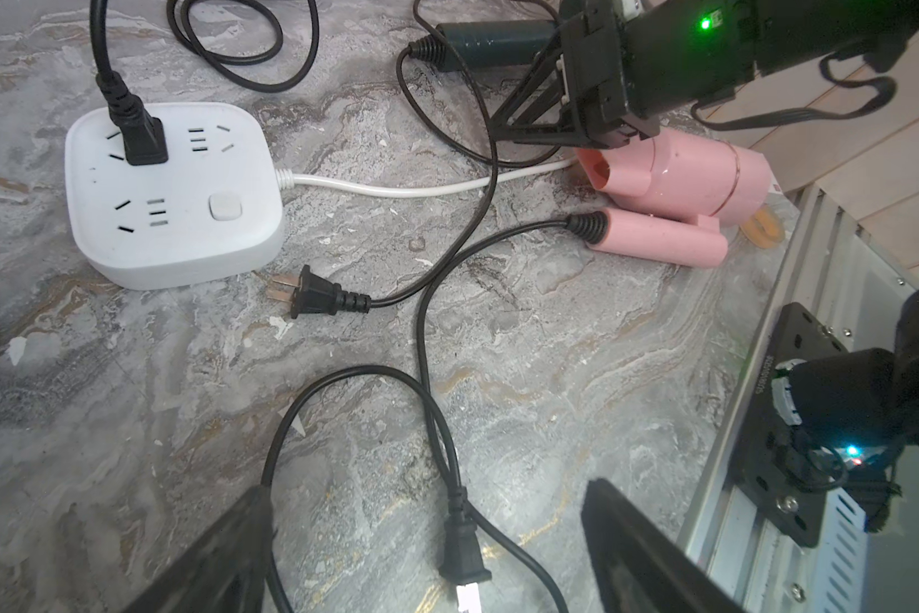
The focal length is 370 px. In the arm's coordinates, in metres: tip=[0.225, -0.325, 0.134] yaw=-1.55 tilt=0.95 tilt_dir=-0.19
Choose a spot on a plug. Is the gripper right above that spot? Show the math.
Plug: at (462, 558)
Spot straight below the gripper: (367, 490)
Offset right in the picture ≈ 0.044 m
Offset up in the picture ≈ -0.027 m
Picture right, in the arm's axes = (cos(yaw), sin(yaw)) = (cos(-1.55), sin(-1.55)) = (0.021, -1.000)
Picture up, in the arm's axes = (-sin(yaw), cos(yaw)) = (1.000, 0.021)
Move = offset right × picture right + offset up × picture up = 0.044 × (0.021, -1.000) + (-0.027) × (1.000, 0.021) = (-0.026, -0.045) m
Target = tip + move = (0.225, -0.325) + (-0.026, -0.045) = (0.199, -0.370) m
Length of the move = √((-0.026)² + (-0.045)²) = 0.052 m
Lined up (within 0.02 m)? 0.052 ≥ 0.02, so no
